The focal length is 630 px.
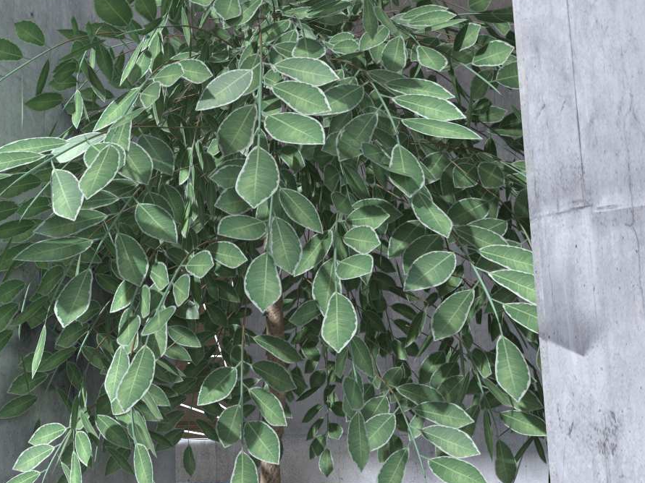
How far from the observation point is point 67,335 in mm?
779

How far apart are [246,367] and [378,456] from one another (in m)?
0.64

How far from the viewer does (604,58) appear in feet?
2.04

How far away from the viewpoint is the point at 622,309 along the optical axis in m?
0.56

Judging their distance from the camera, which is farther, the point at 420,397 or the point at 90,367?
the point at 90,367

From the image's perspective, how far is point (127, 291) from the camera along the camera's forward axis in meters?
0.74

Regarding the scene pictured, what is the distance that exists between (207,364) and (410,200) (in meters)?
0.70

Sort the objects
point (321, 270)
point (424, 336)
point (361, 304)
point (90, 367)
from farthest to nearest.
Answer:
point (424, 336)
point (361, 304)
point (90, 367)
point (321, 270)

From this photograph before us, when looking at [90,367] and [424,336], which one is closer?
[90,367]

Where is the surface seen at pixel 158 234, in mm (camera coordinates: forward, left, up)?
(726, 186, 7)

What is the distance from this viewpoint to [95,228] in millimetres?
1045

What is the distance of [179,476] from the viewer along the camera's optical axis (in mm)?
4432

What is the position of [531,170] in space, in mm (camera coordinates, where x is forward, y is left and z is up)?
(621, -198, 66)

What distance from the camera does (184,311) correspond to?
3.70ft

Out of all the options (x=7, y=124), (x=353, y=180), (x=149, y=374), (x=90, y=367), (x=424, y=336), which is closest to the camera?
(x=149, y=374)

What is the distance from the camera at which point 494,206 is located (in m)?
0.82

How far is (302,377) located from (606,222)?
2.80 feet

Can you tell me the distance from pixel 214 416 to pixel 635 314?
871mm

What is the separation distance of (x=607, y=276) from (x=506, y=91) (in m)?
3.93

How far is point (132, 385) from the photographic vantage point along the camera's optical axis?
1.83 ft

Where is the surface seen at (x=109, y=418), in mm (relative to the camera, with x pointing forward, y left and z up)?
(804, 279, -230)

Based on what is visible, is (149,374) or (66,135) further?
(66,135)

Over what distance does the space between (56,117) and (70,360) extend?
0.41 meters
